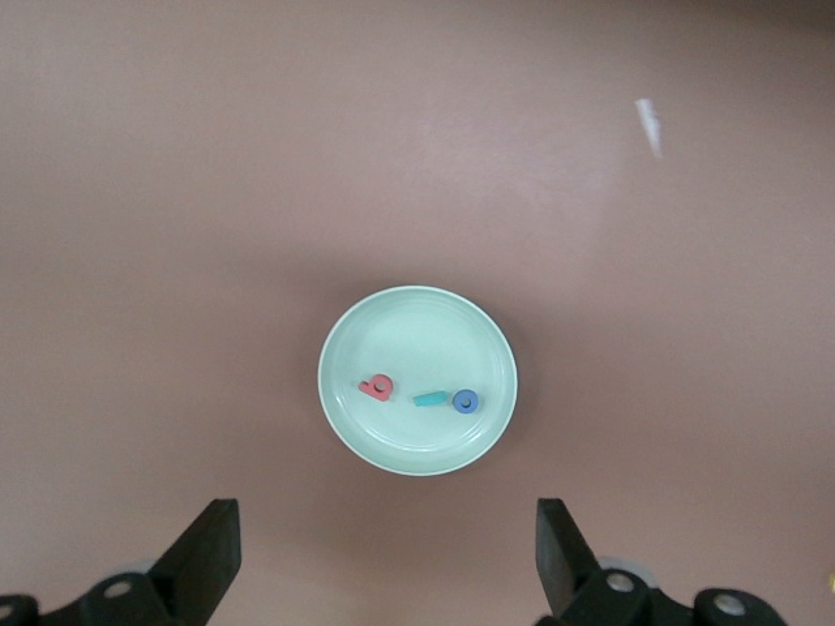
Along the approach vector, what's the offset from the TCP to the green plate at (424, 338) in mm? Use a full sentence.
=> The approach-axis offset between the TCP and the green plate at (424, 338) is 351 millimeters.
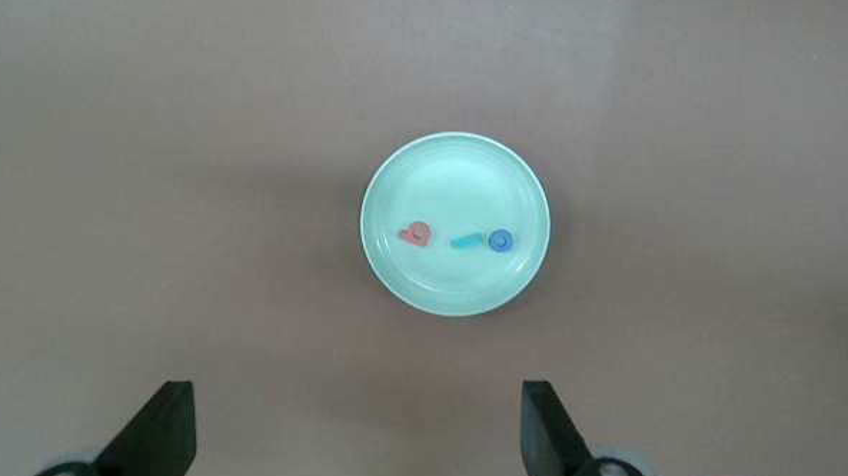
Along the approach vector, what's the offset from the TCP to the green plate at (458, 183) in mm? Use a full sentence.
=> The approach-axis offset between the TCP and the green plate at (458, 183) is 435 millimeters.
